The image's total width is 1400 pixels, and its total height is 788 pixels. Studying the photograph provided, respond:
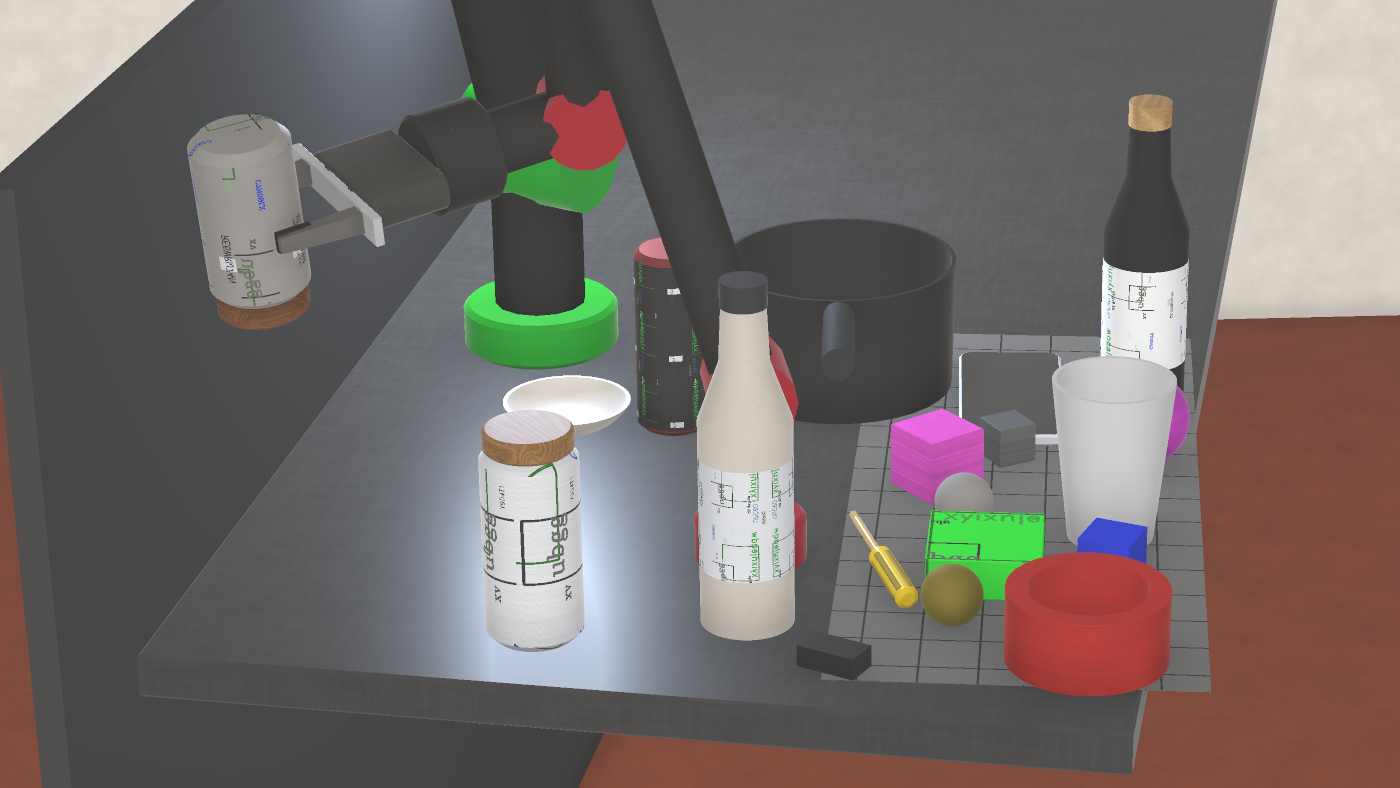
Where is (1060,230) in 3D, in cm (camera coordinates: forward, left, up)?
(294.7, -29.3, 13.3)

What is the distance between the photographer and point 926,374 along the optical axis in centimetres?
260.1

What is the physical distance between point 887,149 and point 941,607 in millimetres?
937

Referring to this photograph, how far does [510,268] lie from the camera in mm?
2692

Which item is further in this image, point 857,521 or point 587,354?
point 587,354

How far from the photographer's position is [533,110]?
7.592 ft

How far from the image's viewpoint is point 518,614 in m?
2.25

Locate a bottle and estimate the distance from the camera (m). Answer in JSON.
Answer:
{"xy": [745, 476], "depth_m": 2.233}

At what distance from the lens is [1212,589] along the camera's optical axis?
13.736 feet

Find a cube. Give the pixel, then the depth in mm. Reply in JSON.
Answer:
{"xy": [934, 451], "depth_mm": 2444}

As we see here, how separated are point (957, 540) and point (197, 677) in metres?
0.49

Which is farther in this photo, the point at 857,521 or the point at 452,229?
the point at 452,229

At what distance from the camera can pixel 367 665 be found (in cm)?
225.5

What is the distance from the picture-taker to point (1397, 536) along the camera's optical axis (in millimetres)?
4310

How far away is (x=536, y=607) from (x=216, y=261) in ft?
0.96

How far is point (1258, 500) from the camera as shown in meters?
4.41

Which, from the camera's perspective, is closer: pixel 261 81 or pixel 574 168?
pixel 574 168

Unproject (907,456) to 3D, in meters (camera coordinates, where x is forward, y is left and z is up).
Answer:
(2.468, -0.141, -0.043)

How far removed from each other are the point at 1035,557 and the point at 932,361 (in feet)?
1.04
